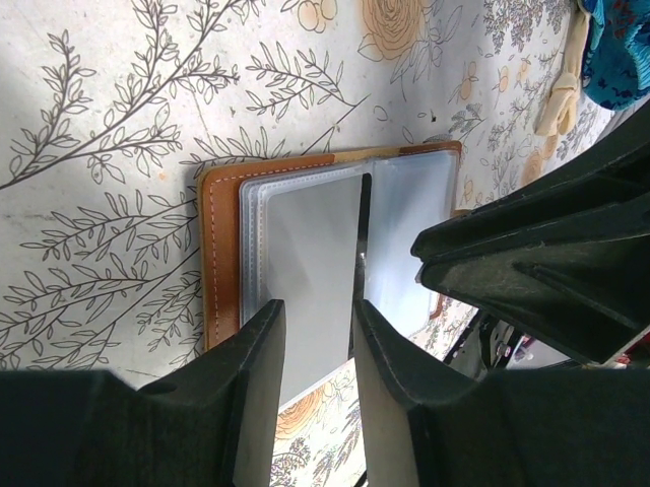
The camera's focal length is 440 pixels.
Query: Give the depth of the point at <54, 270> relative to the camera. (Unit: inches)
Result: Somewhere near 4.3 inches.
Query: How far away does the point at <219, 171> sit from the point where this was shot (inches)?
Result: Roughly 5.1 inches.
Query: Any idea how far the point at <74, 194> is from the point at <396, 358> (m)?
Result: roughly 0.086 meters
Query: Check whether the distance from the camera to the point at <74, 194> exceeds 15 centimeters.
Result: no
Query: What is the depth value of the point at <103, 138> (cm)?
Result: Around 10.9 centimeters.
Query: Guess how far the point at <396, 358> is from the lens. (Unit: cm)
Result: 9.0 centimeters, roughly.
